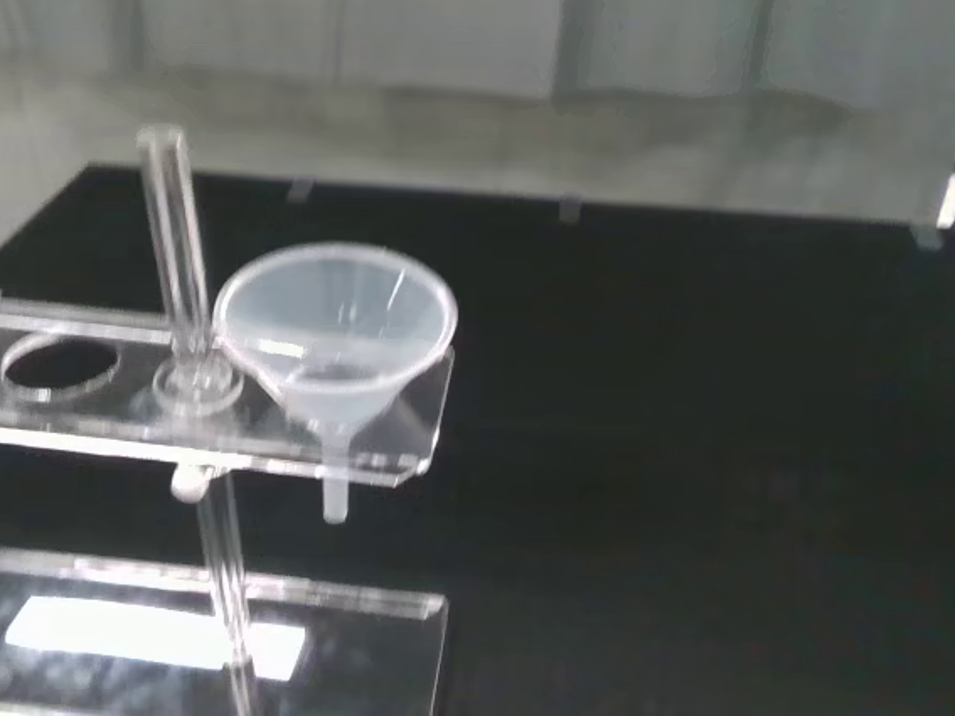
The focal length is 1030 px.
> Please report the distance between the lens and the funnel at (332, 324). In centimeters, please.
40.8
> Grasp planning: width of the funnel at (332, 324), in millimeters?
74
